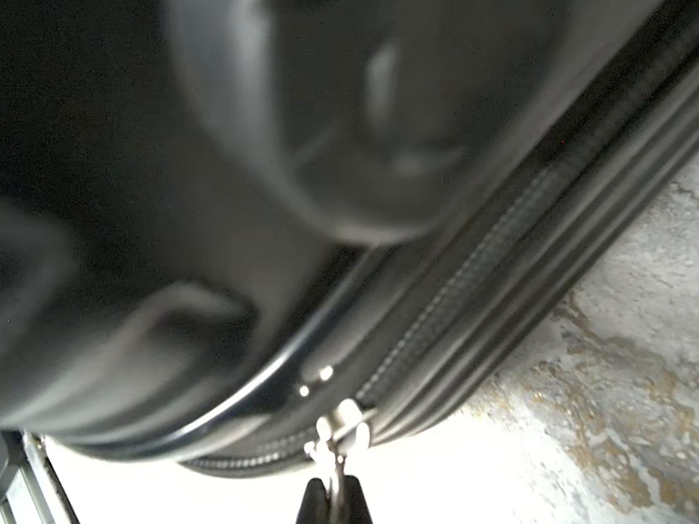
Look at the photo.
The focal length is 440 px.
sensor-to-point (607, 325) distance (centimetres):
16
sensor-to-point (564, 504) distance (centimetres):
15
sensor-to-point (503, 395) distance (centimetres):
17
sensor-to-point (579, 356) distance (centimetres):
16
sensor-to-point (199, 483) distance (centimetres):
23
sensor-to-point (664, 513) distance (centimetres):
14
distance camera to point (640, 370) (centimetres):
15
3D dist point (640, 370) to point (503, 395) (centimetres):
5
